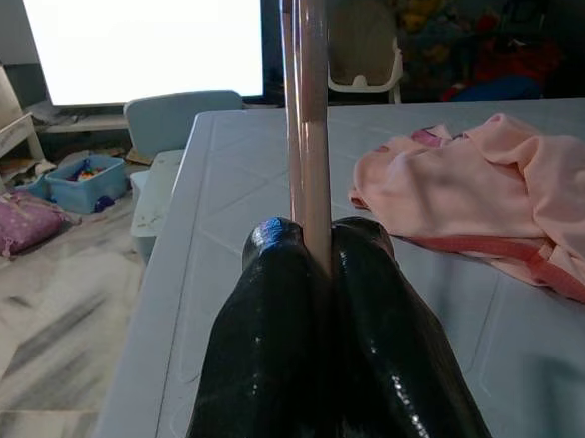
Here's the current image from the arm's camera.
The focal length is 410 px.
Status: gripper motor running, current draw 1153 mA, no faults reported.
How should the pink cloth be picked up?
Pinch a raised fold and lift gently.
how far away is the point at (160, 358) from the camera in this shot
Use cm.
About 20.9cm from the camera.
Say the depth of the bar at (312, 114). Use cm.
It's roughly 9.2cm from the lens.
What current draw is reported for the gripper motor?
1153 mA
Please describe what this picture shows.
Two glossy black gripper fingers are positioned at an upright, shiny object above a pale table with a pink cloth on it, with a bright screen, chairs and household items in the background.
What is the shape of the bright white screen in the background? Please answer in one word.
Rectangular
